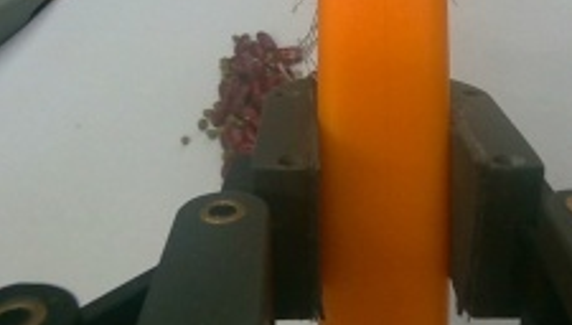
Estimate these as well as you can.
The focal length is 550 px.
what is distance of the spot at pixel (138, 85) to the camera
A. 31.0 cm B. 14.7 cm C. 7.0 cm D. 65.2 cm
A
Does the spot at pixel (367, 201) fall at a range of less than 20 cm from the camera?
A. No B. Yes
B
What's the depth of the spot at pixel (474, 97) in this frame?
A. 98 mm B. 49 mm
A
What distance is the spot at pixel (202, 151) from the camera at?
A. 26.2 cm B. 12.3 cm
A
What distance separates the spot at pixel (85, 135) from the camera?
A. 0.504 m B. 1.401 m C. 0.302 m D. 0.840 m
C
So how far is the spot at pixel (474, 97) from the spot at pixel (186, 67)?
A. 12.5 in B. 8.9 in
B
